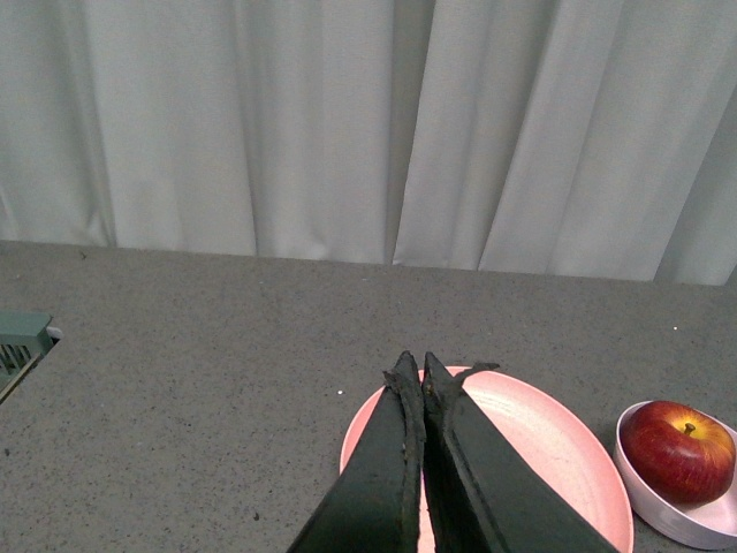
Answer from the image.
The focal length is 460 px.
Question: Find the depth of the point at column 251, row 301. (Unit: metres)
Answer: It's roughly 0.584m from the lens.

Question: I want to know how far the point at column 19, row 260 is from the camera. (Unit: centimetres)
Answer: Roughly 63.3cm.

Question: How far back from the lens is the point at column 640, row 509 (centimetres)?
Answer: Approximately 36.5cm.

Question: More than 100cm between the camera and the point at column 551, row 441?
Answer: no

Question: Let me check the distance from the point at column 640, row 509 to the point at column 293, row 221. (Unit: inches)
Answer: Roughly 20.2in.

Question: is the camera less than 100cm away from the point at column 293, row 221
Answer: yes

